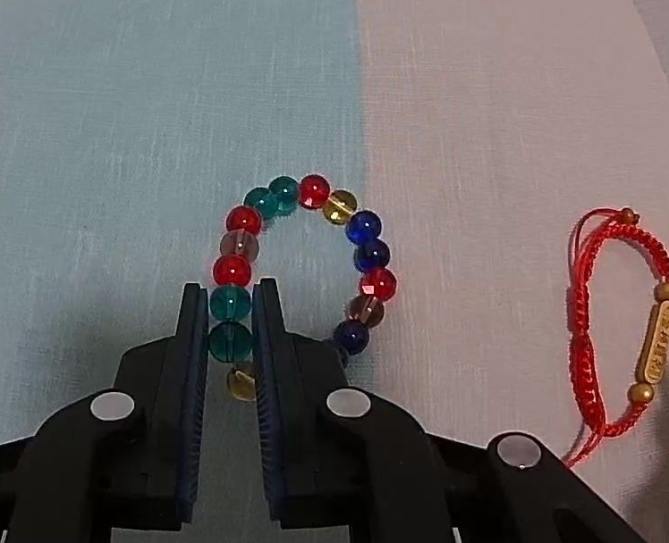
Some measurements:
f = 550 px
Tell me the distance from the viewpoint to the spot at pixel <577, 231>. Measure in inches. 7.1 in.
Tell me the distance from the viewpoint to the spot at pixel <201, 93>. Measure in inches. 6.8 in.
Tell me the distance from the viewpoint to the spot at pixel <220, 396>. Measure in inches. 5.7 in.
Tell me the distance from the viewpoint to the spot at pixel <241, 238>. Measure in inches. 6.1 in.
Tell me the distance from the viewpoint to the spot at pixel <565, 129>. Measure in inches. 7.6 in.
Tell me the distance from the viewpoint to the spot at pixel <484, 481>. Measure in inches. 2.8 in.
